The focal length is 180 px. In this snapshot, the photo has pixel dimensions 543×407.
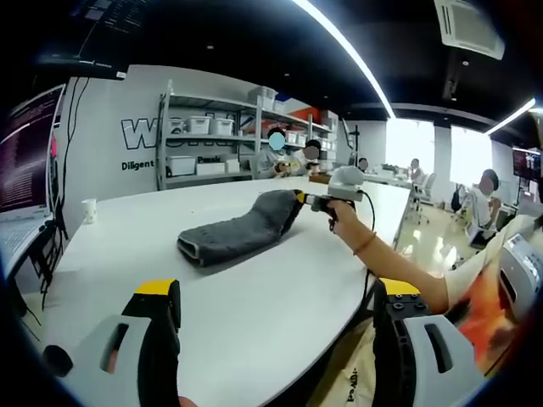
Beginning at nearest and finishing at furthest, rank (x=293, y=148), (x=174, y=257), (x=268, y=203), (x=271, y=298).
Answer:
(x=271, y=298), (x=174, y=257), (x=268, y=203), (x=293, y=148)

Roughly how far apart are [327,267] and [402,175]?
151.58 inches

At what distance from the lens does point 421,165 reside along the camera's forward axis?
4.239 metres

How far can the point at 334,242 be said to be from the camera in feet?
1.416

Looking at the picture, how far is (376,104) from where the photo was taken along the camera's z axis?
13.844 feet

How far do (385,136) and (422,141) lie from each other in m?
1.351

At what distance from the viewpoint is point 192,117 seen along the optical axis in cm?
192.0

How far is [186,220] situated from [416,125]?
658.7 cm

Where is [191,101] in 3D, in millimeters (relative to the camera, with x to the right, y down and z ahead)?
(-1172, -1436, 2036)

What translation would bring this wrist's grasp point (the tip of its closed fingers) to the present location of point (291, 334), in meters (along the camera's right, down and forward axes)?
(0.023, 0.108, 0.051)

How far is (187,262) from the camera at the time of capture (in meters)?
0.311

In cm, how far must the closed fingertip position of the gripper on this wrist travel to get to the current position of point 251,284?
17.2

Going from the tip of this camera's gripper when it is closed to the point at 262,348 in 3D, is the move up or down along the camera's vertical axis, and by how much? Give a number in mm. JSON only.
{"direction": "down", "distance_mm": 112}

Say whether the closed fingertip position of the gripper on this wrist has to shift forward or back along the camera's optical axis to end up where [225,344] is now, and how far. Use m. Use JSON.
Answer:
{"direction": "forward", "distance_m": 0.029}

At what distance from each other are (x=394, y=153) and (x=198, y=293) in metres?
6.455

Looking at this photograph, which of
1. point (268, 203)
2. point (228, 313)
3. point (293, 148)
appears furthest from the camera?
point (293, 148)

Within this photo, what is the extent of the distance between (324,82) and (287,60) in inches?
50.42

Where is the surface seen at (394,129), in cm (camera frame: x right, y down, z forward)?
(404.7, -250.7, 471.0)

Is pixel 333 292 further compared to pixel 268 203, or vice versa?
pixel 268 203

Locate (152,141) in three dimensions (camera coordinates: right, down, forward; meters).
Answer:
(-1.790, -0.912, 2.073)

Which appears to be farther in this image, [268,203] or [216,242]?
[268,203]

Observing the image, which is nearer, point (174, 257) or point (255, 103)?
point (174, 257)

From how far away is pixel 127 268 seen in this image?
0.249 m

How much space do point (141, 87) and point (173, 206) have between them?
8.205 feet

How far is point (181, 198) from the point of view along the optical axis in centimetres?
81.3

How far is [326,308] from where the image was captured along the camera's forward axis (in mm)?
218

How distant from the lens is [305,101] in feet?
14.106
